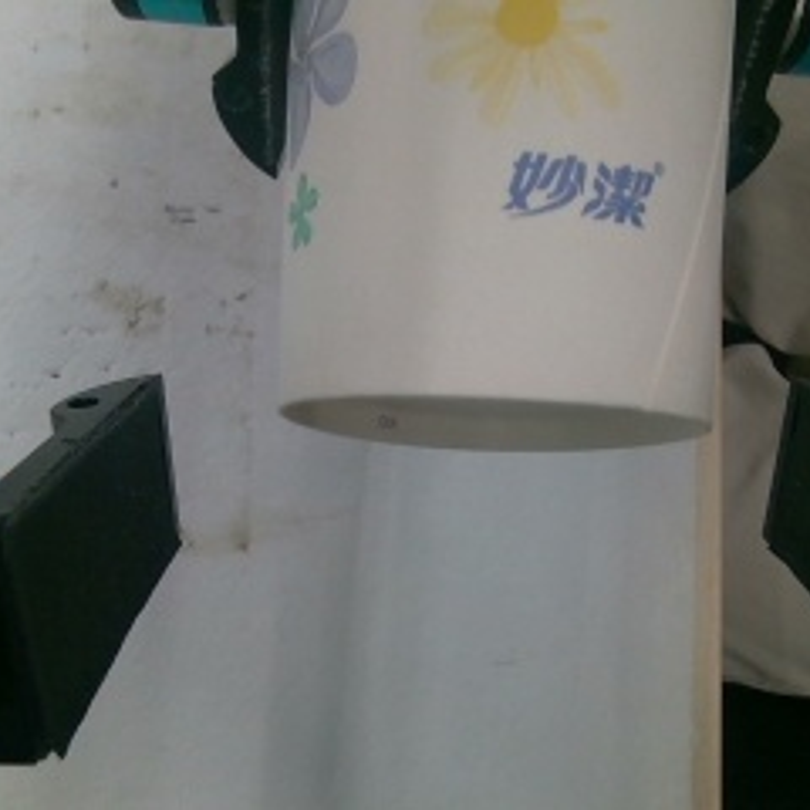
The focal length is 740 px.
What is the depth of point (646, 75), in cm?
7.5
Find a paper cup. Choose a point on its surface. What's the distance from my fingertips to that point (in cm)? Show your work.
Where the fingertips would meet: pixel (467, 452), depth ≈ 11.4 cm
Paper cup: pixel (501, 173), depth ≈ 7.3 cm
Ahead = object depth - fingertip depth = 7.3 - 11.4 = -4.1 cm
Right of the fingertips ≈ 0.0 cm
Down from the fingertips ≈ -3.0 cm
Total distance = √(ahead² + right² + down²) = √((-4.1)² + 0.0² + (-3.0)²) = 5.1 cm
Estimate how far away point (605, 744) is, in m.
0.223
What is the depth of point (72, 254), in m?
0.213
